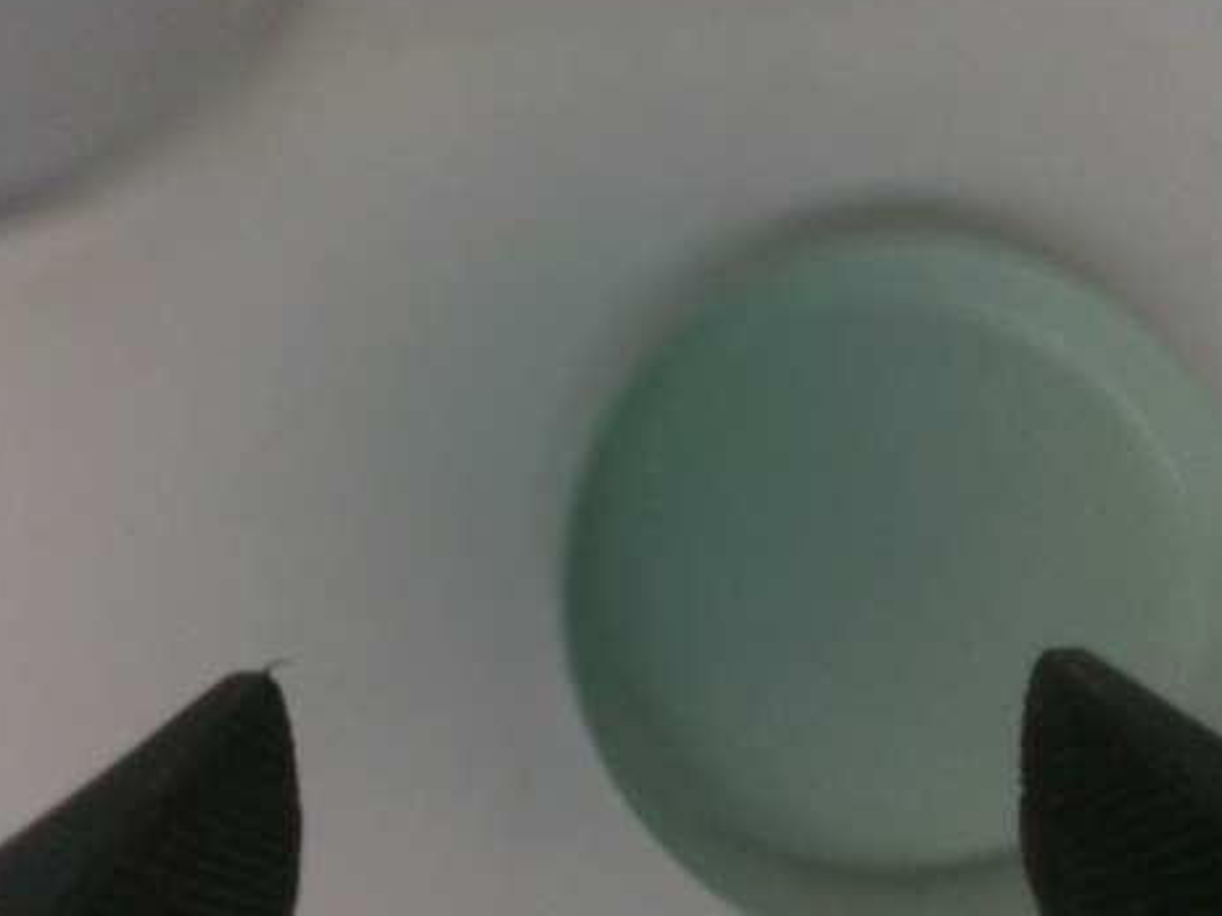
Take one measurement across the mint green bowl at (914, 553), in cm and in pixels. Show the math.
Real size ≈ 18.8 cm
Edges: (625, 797), (1161, 344)
Apparent size = √((1161 − 625)² + (797 − 344)²) = 702 px
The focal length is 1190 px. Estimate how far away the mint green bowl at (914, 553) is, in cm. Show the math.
Distance = focal length × real size / apparent size = 1190 × 18.8 / 702 = 31.9 cm
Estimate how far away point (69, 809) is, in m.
0.088
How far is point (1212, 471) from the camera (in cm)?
32.3
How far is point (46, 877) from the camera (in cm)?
8.0
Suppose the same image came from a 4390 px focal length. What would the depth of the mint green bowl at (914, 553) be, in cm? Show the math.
Distance = focal length × real size / apparent size = 4390 × 18.8 / 702 = 117.6 cm
